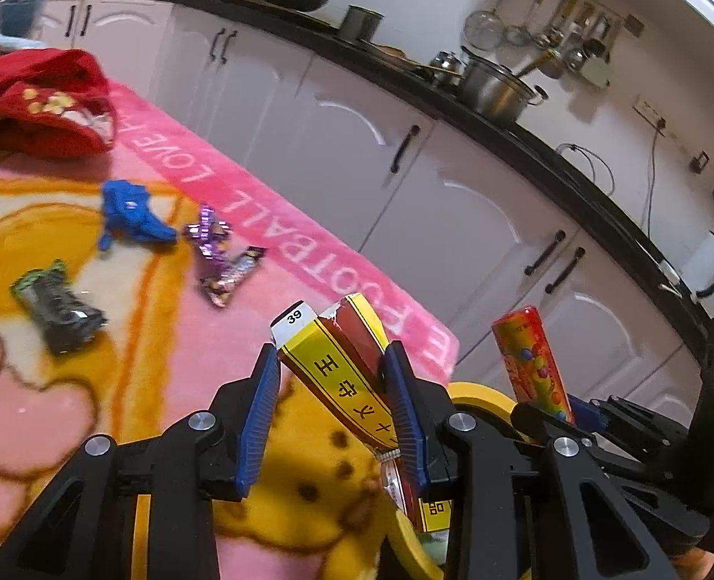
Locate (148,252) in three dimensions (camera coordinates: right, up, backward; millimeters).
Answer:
(-176, 31, -261)

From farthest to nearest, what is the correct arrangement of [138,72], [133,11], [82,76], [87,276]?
[138,72] > [133,11] > [82,76] > [87,276]

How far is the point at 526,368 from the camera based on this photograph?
0.595ft

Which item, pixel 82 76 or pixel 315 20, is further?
pixel 315 20

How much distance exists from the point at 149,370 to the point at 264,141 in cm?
95.2

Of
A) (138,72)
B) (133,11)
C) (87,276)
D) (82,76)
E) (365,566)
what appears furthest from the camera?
(138,72)

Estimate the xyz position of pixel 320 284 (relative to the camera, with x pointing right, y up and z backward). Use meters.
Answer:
(-0.035, 0.005, -0.340)

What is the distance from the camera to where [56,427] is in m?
0.14

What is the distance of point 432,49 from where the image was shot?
1094mm

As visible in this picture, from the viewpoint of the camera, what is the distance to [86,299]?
201 millimetres

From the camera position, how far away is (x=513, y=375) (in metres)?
0.19

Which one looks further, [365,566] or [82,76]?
[82,76]

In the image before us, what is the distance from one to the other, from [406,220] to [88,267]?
28.39 inches

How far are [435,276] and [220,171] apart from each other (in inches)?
23.21

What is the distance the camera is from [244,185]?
403mm

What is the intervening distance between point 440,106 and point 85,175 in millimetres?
683

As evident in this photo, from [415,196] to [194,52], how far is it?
3.320ft

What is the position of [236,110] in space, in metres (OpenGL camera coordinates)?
(-0.386, 0.585, -1.002)

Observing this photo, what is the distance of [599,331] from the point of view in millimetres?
671

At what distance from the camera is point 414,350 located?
33.7 centimetres

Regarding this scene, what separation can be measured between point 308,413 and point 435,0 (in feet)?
4.78

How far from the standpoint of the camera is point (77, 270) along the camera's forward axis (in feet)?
0.69

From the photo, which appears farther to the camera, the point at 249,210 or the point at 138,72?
the point at 138,72
